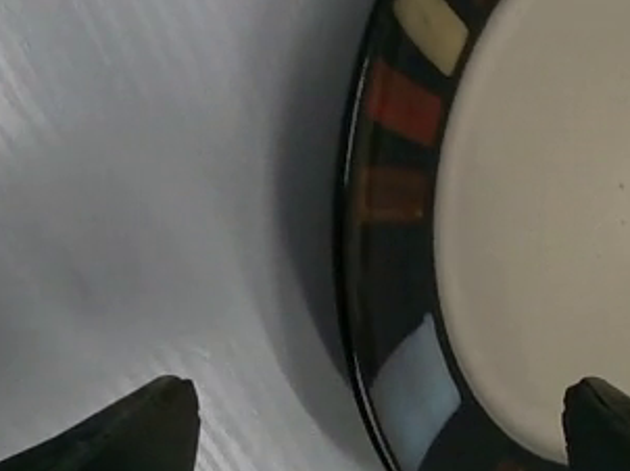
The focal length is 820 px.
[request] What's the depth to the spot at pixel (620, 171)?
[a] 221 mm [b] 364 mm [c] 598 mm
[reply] a
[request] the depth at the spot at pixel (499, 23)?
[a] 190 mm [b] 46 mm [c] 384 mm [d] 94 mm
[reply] a
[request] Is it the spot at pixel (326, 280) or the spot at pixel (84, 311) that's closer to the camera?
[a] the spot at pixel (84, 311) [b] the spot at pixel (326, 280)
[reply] a
